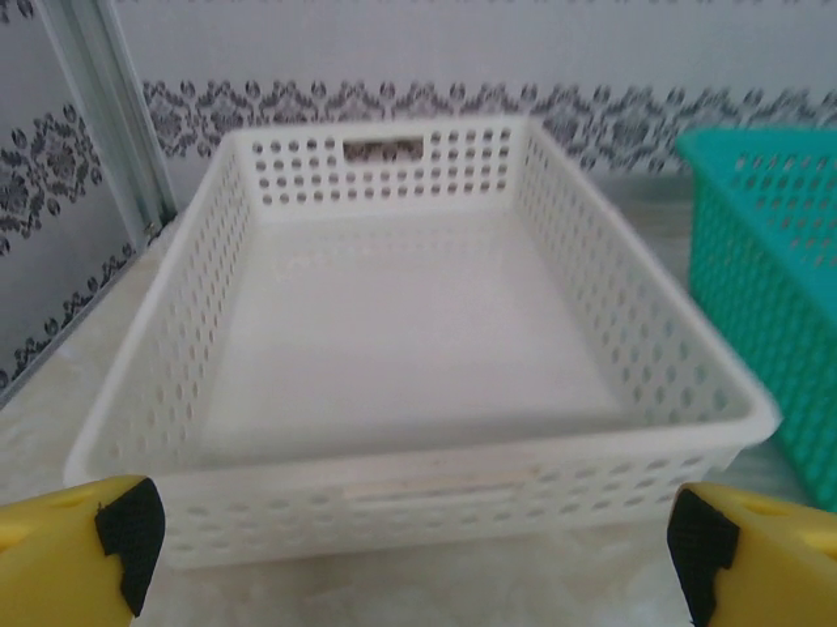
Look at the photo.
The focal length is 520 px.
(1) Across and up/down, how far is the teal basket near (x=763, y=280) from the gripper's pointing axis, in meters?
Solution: right: 0.175 meters, down: 0.023 meters
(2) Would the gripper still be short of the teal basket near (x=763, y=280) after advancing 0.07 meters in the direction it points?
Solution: yes
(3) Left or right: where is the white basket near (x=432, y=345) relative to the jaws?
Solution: right
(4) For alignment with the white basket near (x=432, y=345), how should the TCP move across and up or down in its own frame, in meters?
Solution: right: 0.012 meters, down: 0.090 meters
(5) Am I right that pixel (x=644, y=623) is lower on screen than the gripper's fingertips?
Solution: yes
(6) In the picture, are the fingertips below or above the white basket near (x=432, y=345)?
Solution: below
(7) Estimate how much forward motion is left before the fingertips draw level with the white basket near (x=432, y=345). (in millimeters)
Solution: ~222 millimeters
